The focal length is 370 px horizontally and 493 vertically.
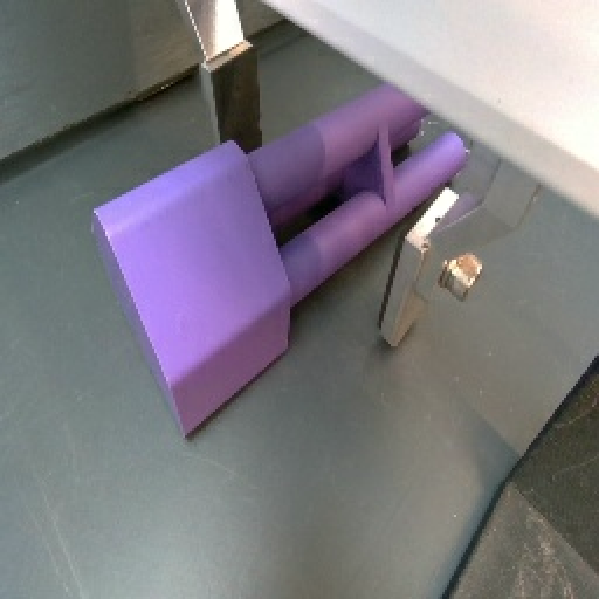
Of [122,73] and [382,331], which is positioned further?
[122,73]

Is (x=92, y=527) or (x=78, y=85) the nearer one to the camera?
(x=92, y=527)

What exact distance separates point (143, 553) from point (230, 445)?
32mm

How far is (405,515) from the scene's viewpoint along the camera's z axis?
10.7 cm

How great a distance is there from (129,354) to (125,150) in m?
0.09

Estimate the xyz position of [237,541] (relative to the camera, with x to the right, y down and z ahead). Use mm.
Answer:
(-16, 51, 102)

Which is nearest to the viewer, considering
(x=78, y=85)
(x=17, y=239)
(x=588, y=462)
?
(x=588, y=462)

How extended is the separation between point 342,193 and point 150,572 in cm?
12.5

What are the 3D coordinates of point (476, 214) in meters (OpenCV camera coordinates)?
(0.052, -0.018, 0.102)

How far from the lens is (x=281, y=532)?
104 mm

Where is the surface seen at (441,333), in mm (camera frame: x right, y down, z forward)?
(55, 10, 136)

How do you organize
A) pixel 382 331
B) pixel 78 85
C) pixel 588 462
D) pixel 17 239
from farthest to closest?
1. pixel 78 85
2. pixel 17 239
3. pixel 382 331
4. pixel 588 462

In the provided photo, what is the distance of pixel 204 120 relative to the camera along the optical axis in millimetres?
193

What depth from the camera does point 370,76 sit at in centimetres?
22.0

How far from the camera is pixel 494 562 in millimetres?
95

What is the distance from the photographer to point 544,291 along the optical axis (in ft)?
0.48

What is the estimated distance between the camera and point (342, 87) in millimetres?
213

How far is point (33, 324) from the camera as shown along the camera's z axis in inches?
5.22

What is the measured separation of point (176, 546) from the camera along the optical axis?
10.1 centimetres

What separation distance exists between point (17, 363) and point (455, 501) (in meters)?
0.15

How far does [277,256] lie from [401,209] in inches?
2.60

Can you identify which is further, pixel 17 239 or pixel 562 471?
pixel 17 239

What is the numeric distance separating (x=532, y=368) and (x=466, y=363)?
2.4 centimetres
